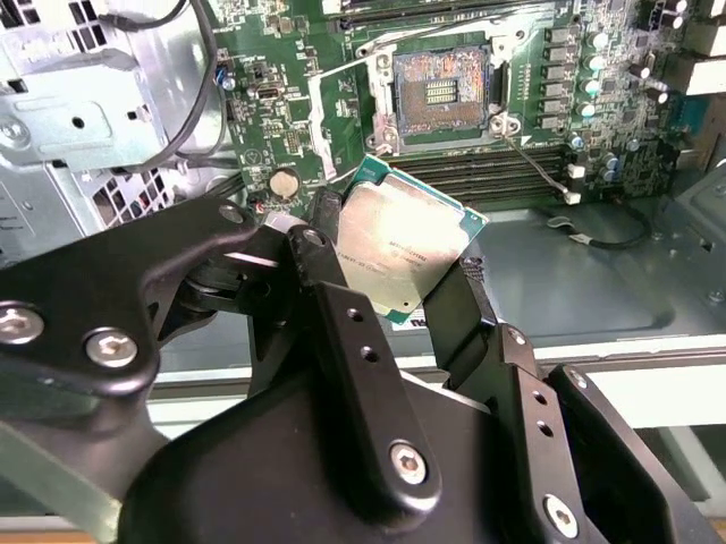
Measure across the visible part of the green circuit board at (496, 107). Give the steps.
Actual size ≈ 30.0 cm
Endpoints: (227, 107), (698, 107)
Size in pixels = 698 − 227 = 471 px
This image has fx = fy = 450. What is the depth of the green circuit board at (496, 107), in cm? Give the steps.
Depth = focal length × actual size / size in pixels = 450 × 30.0 / 471 = 28.7 cm
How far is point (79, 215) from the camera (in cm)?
25.4
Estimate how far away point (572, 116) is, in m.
0.293
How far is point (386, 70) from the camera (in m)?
0.275
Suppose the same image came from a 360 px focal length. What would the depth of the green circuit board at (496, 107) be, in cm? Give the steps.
Depth = focal length × actual size / size in pixels = 360 × 30.0 / 471 = 22.9 cm
